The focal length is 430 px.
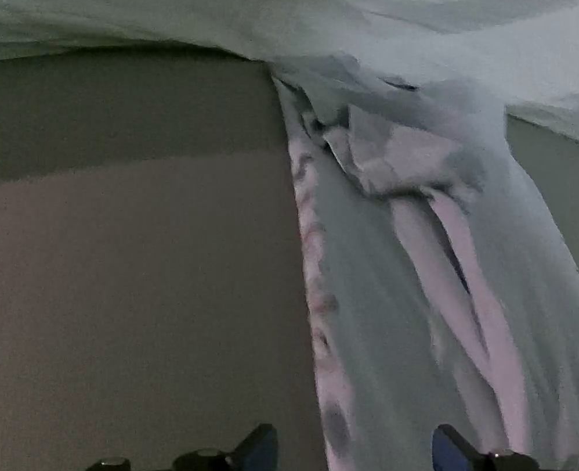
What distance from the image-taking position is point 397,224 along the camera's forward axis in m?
0.315

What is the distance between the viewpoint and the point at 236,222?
0.300 metres

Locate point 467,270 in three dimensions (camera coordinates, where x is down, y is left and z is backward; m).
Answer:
(0.022, -0.124, -0.286)

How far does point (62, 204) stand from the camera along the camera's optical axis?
288mm

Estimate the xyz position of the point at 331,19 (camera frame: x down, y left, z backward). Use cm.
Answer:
(-27.2, -4.2, -49.3)

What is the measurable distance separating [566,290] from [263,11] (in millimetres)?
449

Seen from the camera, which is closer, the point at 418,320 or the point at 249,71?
the point at 418,320

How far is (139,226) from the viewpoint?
0.929 ft

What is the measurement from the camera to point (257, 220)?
304mm

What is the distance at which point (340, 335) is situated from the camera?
9.30 inches

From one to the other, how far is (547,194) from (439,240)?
22.9cm

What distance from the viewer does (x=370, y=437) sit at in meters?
0.194

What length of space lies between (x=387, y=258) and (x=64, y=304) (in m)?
0.208

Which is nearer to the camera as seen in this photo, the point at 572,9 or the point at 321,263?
the point at 321,263

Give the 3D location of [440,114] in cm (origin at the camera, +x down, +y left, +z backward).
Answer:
(-12.0, -13.8, -38.6)

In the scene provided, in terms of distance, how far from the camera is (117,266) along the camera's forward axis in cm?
25.6

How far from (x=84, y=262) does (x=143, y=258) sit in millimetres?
39

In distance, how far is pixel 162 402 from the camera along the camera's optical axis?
19.9cm

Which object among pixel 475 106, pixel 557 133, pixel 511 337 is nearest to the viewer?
pixel 511 337

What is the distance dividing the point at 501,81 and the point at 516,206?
293 mm

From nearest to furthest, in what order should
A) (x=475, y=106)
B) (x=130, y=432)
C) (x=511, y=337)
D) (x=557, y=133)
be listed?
(x=130, y=432) < (x=511, y=337) < (x=475, y=106) < (x=557, y=133)

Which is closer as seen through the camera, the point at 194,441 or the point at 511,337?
the point at 194,441

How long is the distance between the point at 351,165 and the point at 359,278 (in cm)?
11.0
